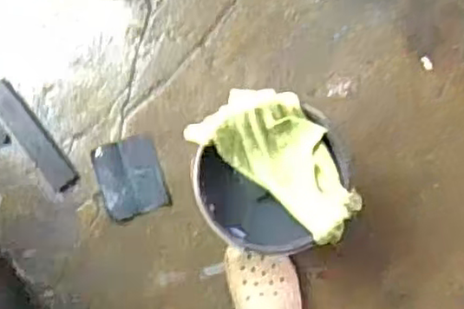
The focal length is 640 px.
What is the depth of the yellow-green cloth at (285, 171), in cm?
95.6
